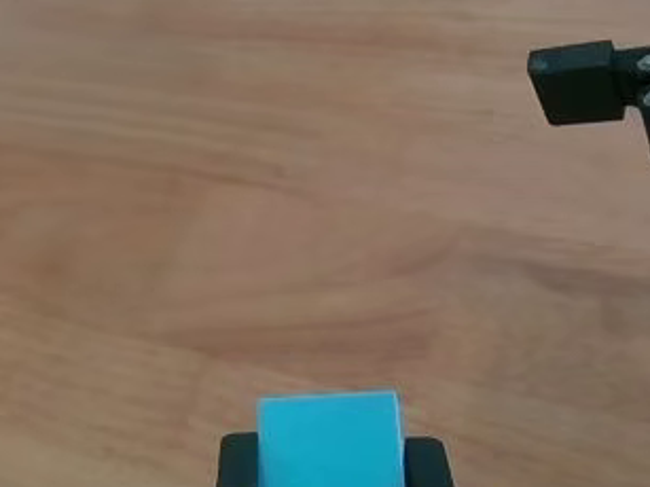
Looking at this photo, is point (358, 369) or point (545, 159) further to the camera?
point (545, 159)

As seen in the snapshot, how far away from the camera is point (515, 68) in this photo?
13.88 inches

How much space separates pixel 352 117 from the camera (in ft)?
1.148

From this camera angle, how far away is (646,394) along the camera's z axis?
10.37 inches

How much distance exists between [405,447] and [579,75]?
0.290 ft

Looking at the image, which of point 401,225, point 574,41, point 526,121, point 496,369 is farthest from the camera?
point 574,41

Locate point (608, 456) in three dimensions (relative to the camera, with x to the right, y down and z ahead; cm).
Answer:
(8.5, 6.4, 25.4)

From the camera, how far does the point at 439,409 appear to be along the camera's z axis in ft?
0.887

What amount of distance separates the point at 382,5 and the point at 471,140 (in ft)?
0.308

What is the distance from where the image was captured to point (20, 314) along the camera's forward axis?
1.036 feet

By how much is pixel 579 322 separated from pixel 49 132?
0.792 ft

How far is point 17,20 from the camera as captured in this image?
1.391 ft

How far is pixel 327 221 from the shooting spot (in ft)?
1.053

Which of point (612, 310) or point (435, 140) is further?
point (435, 140)

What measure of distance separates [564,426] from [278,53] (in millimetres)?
208

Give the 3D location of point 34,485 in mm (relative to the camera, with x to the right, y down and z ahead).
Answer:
(-98, 82, 274)

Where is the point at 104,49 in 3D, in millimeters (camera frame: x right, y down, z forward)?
(-107, -94, 399)

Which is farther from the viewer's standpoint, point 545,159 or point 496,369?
point 545,159

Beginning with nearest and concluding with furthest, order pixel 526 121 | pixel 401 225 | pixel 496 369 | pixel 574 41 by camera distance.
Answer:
pixel 496 369, pixel 401 225, pixel 526 121, pixel 574 41

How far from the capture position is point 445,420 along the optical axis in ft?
0.878

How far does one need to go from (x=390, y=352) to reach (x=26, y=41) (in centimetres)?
25.7

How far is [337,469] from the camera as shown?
0.164 m

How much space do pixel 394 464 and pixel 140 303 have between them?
0.557ft
